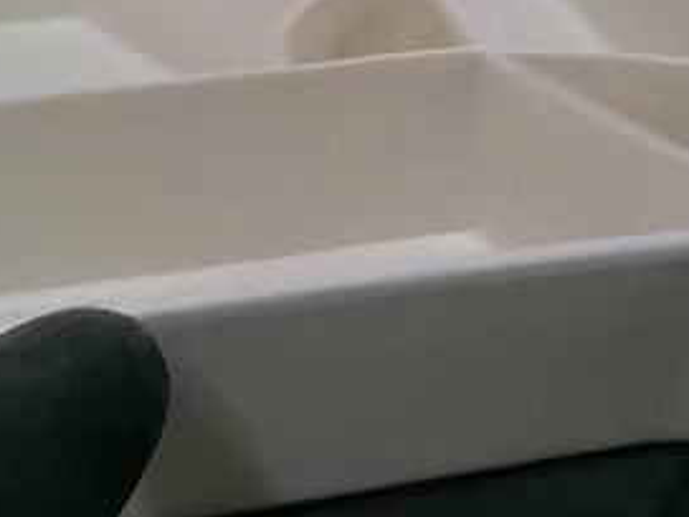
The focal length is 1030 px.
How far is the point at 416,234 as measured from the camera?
0.498ft

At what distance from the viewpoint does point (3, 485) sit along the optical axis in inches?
2.71

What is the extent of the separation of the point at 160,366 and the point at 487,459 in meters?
0.047

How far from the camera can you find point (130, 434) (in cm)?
9.0

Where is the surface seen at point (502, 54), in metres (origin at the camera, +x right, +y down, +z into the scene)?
(0.022, -0.028, 0.141)

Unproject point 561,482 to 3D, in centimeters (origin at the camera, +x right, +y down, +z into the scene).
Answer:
(2.7, 2.8, 12.6)

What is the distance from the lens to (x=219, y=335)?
104 millimetres

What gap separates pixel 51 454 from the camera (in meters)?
0.075

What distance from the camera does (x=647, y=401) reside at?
0.122 m

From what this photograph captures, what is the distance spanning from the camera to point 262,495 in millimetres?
122

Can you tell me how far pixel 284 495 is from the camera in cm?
12.3

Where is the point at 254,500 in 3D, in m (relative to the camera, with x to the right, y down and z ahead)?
(-0.011, 0.029, 0.122)

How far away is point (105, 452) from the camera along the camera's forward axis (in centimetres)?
8.4
